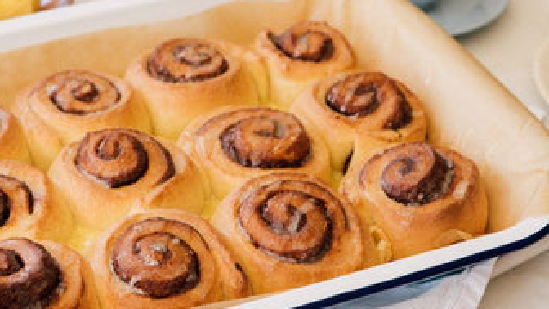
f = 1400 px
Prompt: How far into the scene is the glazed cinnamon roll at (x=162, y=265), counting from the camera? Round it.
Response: ~0.75m

